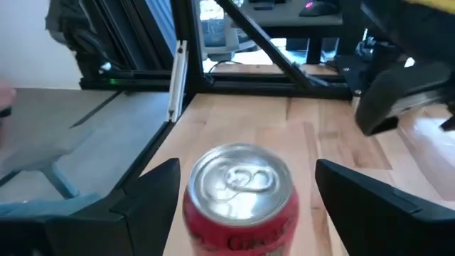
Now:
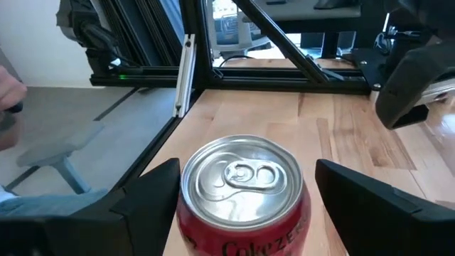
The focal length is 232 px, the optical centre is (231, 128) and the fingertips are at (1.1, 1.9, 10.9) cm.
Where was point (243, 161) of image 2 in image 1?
[241, 166]
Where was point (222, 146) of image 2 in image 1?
[222, 154]
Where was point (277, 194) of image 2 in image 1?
[271, 195]
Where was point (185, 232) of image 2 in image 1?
[193, 229]
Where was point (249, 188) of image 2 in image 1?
[246, 190]
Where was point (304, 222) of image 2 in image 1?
[294, 218]
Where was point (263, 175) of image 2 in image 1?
[258, 178]
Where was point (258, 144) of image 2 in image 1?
[253, 151]
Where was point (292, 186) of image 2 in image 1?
[283, 188]
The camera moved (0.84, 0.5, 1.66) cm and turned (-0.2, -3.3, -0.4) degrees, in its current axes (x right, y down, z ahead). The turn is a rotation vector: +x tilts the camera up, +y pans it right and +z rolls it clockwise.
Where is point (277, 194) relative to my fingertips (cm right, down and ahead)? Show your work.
In image 1: (271, 195)
Lens distortion: small, but the point shifts too little to triangulate reliably
Depth by eye ≈ 9.3 cm
Right of the camera = (x - centre x) · depth / focal length = (277 - 231) · 9.3 / 232 = 1.8 cm
Down from the camera = (y - centre y) · depth / focal length = (194 - 128) · 9.3 / 232 = 2.6 cm
Offset = (right, down, depth) - fingertips = (1.8, 2.6, 9.3) - (1.1, 1.9, 10.9) = (0.7, 0.7, -1.6) cm
Between the fingers? yes
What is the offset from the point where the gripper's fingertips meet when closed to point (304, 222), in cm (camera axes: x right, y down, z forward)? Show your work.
In image 1: (294, 218)
Lens distortion: small
Without the rotation = (294, 218) rotated by (0.2, 3.3, 0.4) degrees = (308, 219)
Shift in x = 308 - 304 = 4 px, too small to triangulate
Depth by eye ≈ 9.5 cm
Right of the camera = (x - centre x) · depth / focal length = (304 - 231) · 9.5 / 232 = 3.0 cm
Down from the camera = (y - centre y) · depth / focal length = (222 - 128) · 9.5 / 232 = 3.8 cm
Offset = (right, down, depth) - fingertips = (3.0, 3.8, 9.5) - (1.1, 1.9, 10.9) = (1.9, 1.9, -1.4) cm
Between the fingers? maybe
